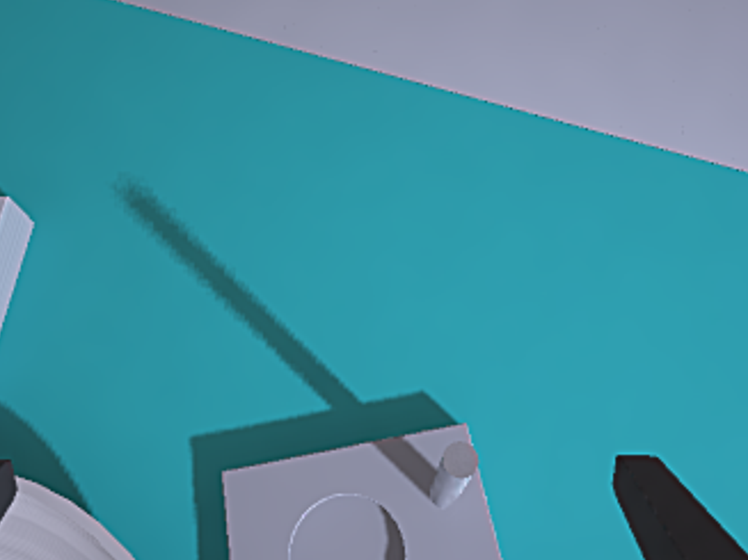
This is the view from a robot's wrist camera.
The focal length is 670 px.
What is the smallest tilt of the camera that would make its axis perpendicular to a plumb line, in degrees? 66°.
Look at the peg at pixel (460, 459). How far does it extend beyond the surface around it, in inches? 2.7 inches.
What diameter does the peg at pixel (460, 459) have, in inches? 0.4 inches.
